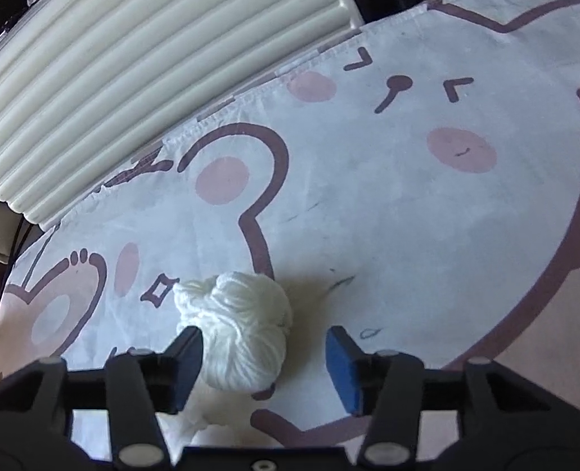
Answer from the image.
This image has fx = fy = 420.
Find the distance between the spot at 79,363 and the camera. Reply in plain English.
Around 29.3 cm.
is the spot at 76,144 more distant from the lens than the spot at 299,259
Yes or no?
yes
Which one is closer up, the spot at 509,98 or the spot at 41,327? Reply in plain English.
The spot at 509,98, it seems.
I'd like the distance from the camera to the spot at 301,335. Reply in plain English.
Estimated at 21.8 cm.
